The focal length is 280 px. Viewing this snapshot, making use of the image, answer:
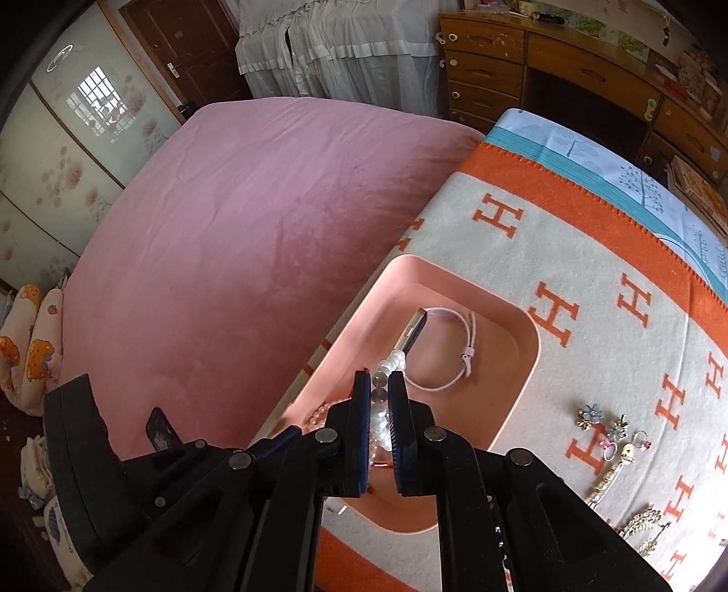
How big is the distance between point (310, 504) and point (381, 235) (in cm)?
42.3

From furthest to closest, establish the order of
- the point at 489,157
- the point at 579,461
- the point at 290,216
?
1. the point at 290,216
2. the point at 489,157
3. the point at 579,461

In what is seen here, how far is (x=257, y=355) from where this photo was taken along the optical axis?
0.410 m

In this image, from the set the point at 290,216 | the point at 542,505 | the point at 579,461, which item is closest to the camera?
the point at 542,505

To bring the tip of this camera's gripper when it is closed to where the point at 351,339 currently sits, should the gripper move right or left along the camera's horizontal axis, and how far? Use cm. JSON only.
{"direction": "left", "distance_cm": 2.1}

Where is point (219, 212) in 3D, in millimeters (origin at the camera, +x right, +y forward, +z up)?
(-388, 573, 247)

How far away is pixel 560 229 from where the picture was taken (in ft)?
0.771

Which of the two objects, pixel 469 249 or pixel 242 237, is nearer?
pixel 469 249

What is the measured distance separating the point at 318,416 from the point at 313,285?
0.834 ft

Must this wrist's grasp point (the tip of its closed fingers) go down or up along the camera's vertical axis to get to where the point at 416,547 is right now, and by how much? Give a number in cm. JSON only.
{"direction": "down", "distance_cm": 15.3}

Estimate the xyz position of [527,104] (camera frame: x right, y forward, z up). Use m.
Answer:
(0.595, 0.747, 0.824)

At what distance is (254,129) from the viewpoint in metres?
0.708

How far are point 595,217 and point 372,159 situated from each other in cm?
43.0

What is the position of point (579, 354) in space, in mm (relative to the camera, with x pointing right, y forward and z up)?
(175, 192, -36)

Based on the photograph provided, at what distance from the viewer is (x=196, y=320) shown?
0.470 metres

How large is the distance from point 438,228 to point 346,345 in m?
0.148

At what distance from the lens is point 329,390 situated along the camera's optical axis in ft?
0.730

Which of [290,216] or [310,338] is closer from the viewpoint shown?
[310,338]

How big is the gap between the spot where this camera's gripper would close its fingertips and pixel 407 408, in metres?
0.037

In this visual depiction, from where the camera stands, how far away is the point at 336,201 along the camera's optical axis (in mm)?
486

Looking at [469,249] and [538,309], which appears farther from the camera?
[469,249]

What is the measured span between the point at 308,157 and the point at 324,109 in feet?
0.793

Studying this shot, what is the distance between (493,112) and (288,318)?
115.5 centimetres

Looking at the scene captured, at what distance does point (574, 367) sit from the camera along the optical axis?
18.9 cm

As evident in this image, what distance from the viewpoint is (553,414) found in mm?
182

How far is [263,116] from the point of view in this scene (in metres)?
0.730

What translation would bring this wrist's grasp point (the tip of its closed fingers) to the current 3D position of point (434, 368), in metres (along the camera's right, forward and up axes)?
(0.045, 0.087, -0.008)
